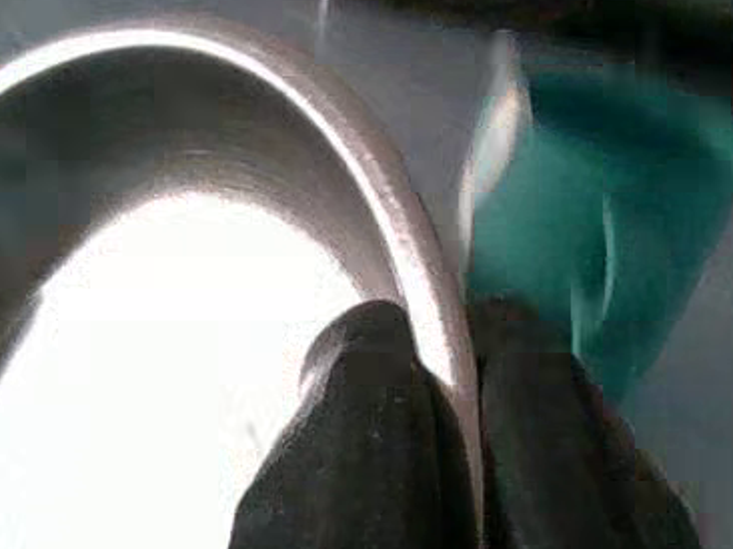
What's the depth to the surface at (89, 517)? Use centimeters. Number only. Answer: 14.9
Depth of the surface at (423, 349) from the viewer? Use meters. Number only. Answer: 0.080
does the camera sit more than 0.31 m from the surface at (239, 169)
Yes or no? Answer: no
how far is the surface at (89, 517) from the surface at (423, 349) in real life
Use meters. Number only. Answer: 0.097
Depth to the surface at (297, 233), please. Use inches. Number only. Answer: 5.4
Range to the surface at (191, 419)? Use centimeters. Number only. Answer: 14.3
